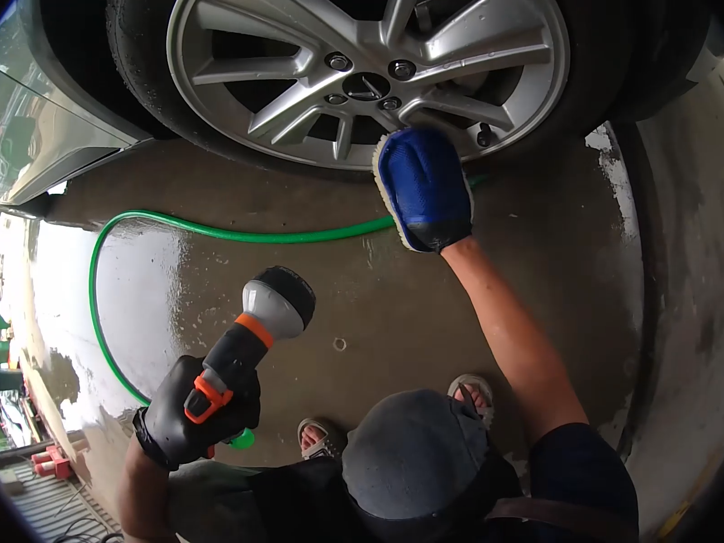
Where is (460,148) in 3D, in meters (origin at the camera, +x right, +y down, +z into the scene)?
(0.158, -0.193, 0.392)

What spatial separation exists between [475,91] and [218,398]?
45.1 cm

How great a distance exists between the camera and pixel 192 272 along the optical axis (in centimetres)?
64.4

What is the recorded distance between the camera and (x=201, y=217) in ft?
2.138

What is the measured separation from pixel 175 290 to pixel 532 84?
880 mm

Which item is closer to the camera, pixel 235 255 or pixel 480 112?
pixel 480 112

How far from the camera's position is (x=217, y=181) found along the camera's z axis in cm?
63.1

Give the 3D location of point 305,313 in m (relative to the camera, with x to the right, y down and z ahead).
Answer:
(-0.043, 0.032, 0.206)

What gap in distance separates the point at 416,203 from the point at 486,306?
0.186 metres

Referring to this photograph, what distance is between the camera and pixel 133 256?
2.268ft

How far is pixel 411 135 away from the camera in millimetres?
352

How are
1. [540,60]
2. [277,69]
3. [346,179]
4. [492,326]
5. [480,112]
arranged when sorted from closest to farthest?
[540,60] → [277,69] → [480,112] → [492,326] → [346,179]

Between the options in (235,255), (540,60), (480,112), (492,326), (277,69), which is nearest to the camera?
(540,60)

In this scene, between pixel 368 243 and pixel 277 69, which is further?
pixel 368 243

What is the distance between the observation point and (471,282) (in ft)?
1.307

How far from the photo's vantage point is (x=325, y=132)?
1.397 feet

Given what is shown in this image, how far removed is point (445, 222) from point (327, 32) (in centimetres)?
29.9

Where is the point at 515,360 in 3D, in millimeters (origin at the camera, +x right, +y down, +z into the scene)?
(224, 134, 352)

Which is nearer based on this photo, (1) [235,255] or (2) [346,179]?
(2) [346,179]

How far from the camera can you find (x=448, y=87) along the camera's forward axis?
0.291m

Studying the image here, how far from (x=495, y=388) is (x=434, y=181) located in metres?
0.461

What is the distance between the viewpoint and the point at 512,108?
0.289 metres

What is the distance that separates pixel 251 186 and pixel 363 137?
1.096 ft
